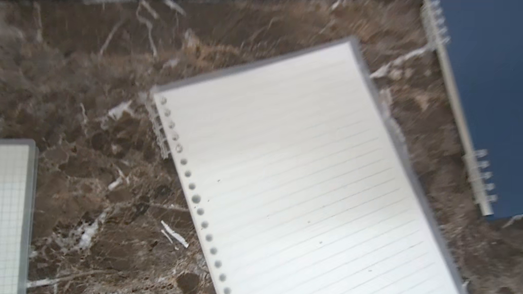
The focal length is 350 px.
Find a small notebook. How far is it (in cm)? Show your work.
Location: (336, 278)
Edges: (212, 278), (430, 211)
Size in the image = √((430 - 212)² + (278 - 211)²) = 228 px
Actual size ≈ 18.8 cm
Depth = focal length · actual size / size in the image = 350 · 18.8 / 228 = 28.9 cm
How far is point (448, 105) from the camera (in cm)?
32.5
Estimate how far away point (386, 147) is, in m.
0.299
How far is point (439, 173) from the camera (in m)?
0.306
